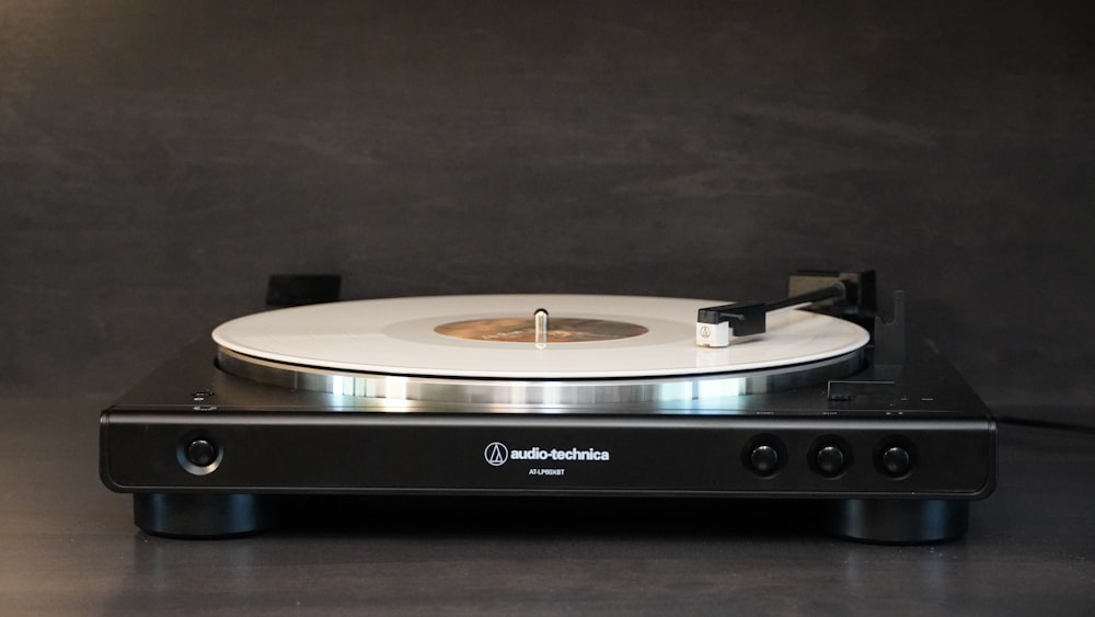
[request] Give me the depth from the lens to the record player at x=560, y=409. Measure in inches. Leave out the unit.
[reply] 36.9
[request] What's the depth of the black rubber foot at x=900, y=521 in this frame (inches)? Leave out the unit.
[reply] 37.7
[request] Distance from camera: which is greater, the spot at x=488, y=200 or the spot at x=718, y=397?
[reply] spot at x=488, y=200
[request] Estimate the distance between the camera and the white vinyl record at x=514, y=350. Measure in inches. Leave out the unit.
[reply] 39.9
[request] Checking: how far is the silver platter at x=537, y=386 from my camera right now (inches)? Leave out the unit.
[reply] 37.1
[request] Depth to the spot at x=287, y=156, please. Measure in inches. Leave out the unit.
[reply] 53.7
